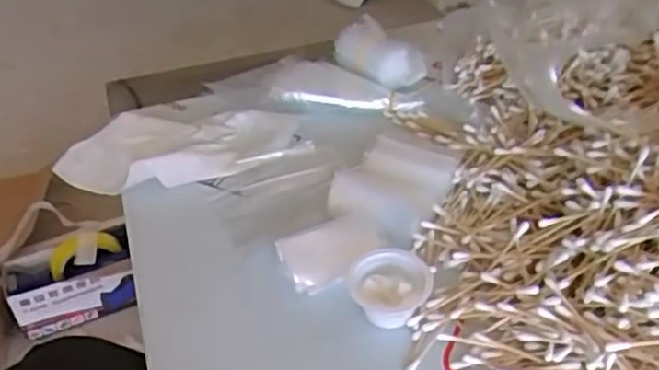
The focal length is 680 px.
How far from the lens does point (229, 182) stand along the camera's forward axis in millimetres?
549

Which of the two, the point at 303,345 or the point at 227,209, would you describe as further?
the point at 227,209

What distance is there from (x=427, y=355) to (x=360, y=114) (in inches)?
9.97

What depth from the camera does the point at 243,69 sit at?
0.69 m

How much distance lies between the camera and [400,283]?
1.435 feet

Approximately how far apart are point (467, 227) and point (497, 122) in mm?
118

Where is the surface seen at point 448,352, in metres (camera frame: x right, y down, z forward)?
(0.074, 0.104, 0.420)

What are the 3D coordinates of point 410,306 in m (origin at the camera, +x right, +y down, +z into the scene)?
(0.051, 0.078, 0.434)

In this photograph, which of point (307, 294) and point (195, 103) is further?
point (195, 103)

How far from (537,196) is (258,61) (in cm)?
32.8

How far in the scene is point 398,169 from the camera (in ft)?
1.75

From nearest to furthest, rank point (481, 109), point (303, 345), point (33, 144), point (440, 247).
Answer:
point (303, 345)
point (440, 247)
point (481, 109)
point (33, 144)

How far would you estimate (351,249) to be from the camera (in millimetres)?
471

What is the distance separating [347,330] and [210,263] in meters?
0.12

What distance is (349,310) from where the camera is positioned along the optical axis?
45.0cm

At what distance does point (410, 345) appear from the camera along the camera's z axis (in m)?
0.43

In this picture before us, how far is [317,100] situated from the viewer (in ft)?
2.02

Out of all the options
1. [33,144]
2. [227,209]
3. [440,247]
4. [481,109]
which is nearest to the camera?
[440,247]

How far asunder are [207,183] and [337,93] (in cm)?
15.0

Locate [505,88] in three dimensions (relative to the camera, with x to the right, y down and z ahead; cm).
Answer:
(15.6, -8.5, 60.1)

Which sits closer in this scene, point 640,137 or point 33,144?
point 640,137

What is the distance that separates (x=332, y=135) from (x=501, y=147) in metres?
0.14

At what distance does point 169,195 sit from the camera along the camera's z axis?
550 millimetres
